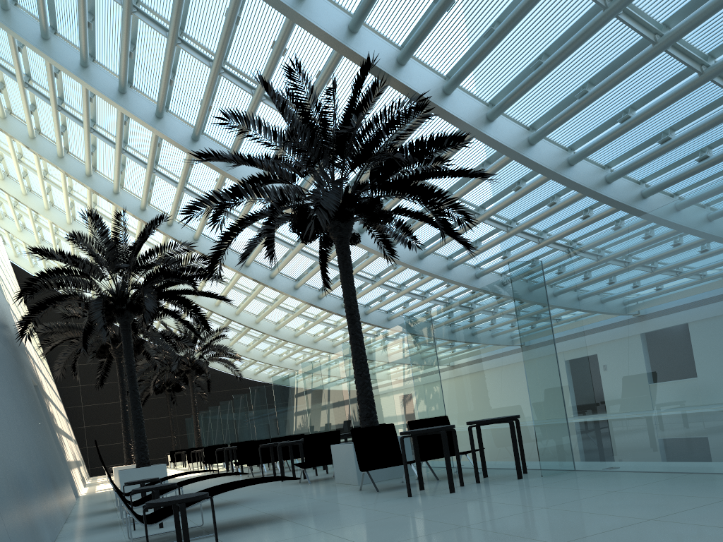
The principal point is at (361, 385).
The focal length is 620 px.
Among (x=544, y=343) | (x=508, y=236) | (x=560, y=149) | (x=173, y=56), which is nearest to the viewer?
(x=544, y=343)

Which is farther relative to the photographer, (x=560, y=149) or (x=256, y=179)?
(x=560, y=149)

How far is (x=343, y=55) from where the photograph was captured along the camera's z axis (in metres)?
10.5

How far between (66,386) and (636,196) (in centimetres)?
3313

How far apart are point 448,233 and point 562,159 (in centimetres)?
406

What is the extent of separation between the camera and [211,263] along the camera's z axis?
34.5ft

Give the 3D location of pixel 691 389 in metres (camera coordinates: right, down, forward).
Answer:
(3.21, 0.04, 5.98)

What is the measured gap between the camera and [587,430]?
731 centimetres

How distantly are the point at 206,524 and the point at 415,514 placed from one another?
280 centimetres

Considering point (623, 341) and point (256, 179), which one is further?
point (256, 179)

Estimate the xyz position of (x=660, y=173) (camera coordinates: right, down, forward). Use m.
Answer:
(6.00, -4.26, 12.34)

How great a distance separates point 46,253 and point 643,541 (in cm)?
1259

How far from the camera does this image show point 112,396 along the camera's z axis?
122ft

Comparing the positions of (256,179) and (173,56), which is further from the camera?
(173,56)

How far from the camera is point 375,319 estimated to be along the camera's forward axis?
926 inches

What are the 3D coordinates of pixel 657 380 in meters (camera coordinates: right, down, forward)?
(3.04, -0.06, 6.33)

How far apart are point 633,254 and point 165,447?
35.2m

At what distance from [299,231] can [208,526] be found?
17.0ft

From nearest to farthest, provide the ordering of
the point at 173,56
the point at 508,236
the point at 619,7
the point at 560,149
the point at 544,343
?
the point at 544,343, the point at 619,7, the point at 560,149, the point at 173,56, the point at 508,236

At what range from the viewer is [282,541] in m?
5.50

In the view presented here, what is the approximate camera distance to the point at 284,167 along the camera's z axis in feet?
32.3

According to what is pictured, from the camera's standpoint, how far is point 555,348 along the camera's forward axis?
7.66 meters

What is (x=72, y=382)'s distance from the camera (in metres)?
36.3
